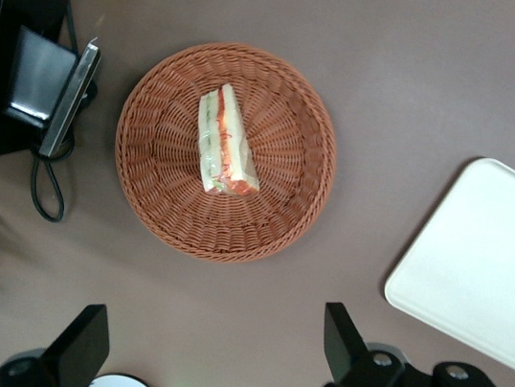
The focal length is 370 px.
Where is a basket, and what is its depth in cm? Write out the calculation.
Position in the image: (157, 211)
Edge pixels: (115, 152), (335, 152)
Span in pixels = 335 - 115 = 220 px
Physical span: about 29.2 cm
Depth = focal length * physical span / span in pixels = 370 * 29.2 / 220 = 49.1 cm
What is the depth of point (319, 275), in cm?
58.9
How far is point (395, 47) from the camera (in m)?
0.50
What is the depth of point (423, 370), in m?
0.62
